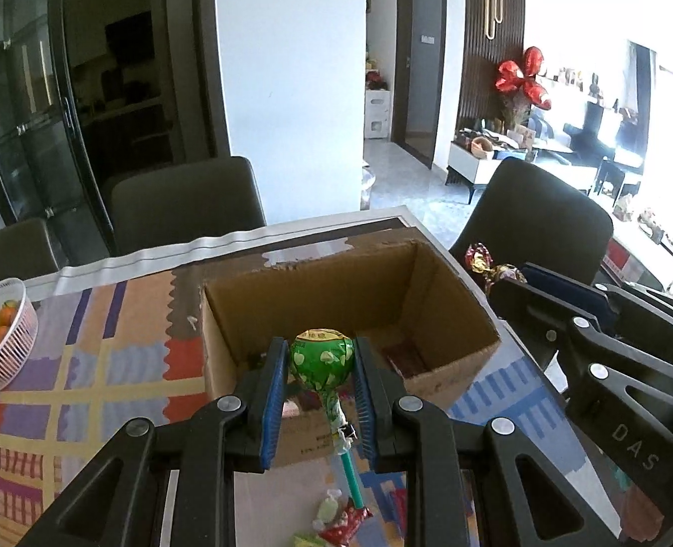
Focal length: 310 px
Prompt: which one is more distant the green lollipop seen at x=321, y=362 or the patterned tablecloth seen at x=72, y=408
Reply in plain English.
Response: Comparing the patterned tablecloth seen at x=72, y=408 and the green lollipop seen at x=321, y=362, the more distant object is the patterned tablecloth.

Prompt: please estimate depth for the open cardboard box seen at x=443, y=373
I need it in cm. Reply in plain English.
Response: The open cardboard box seen at x=443, y=373 sits 21 cm from the camera.

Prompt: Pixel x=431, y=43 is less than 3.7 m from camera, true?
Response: yes

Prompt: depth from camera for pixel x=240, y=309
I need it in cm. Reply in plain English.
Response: Pixel x=240, y=309 appears at a camera distance of 30 cm.

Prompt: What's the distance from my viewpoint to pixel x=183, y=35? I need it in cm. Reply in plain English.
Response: Seen from the camera, pixel x=183, y=35 lies at a depth of 88 cm.

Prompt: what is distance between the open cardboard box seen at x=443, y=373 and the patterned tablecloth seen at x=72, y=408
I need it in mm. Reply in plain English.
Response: The distance from the open cardboard box seen at x=443, y=373 to the patterned tablecloth seen at x=72, y=408 is 460 mm.

